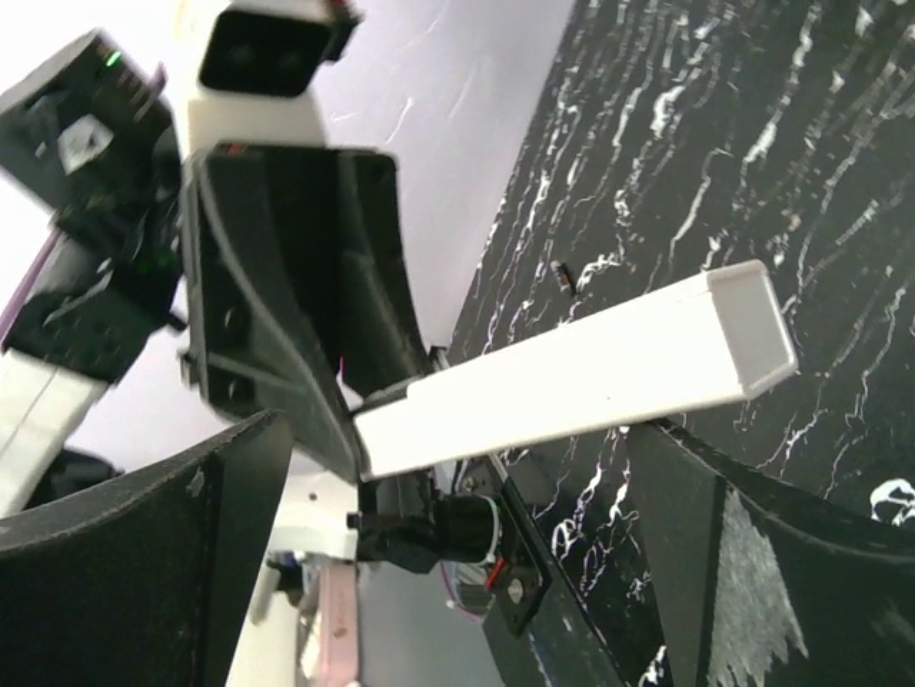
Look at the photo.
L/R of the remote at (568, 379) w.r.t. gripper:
right
